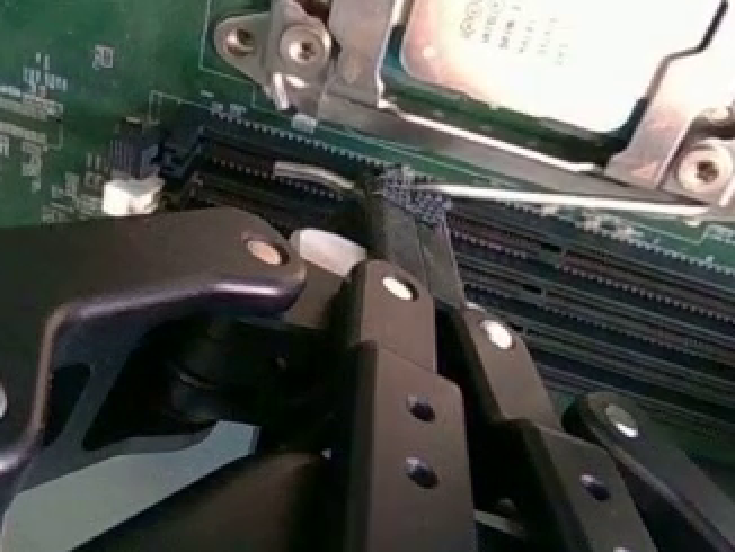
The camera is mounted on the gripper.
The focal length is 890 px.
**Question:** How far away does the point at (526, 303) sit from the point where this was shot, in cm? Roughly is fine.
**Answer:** 18

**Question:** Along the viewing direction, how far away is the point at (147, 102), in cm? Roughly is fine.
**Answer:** 17

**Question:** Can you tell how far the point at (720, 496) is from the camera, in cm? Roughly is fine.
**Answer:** 11

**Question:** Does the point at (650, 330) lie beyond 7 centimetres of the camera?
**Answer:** yep

